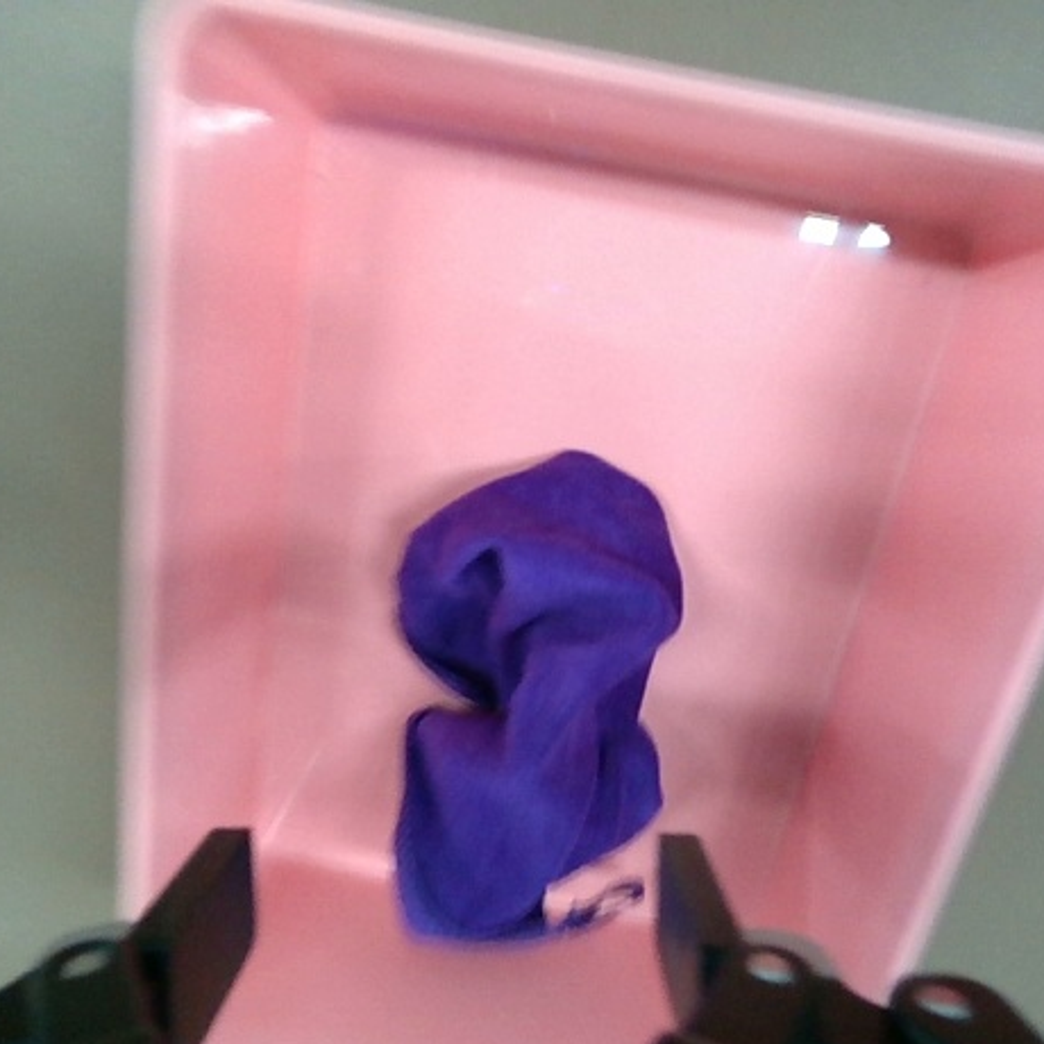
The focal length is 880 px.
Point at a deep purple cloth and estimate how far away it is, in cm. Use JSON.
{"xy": [543, 579], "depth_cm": 28.1}
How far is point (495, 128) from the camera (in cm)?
26.3
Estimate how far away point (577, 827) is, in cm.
30.1
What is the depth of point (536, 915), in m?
0.337
